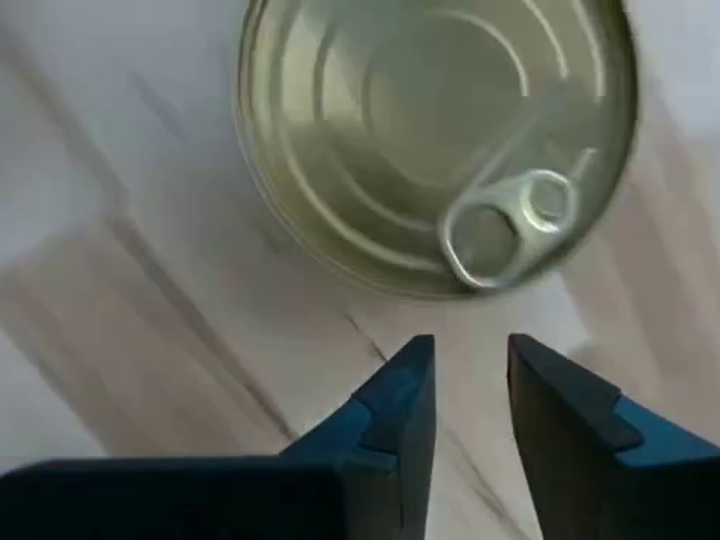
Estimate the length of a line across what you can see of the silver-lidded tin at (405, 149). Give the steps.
Physical span ≈ 8.3 cm
Edge pixels: (245, 149), (629, 149)
Span in the image = 629 - 245 = 384 px
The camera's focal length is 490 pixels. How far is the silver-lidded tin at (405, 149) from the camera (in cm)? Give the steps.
Distance from the camera = focal length · physical span / span in the image = 490 · 8.3 / 384 = 10.6 cm
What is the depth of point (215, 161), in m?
0.121
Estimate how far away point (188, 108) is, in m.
0.118
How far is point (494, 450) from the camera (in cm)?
15.0
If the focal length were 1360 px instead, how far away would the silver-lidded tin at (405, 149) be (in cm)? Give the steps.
Distance from the camera = focal length · physical span / span in the image = 1360 · 8.3 / 384 = 29.4 cm
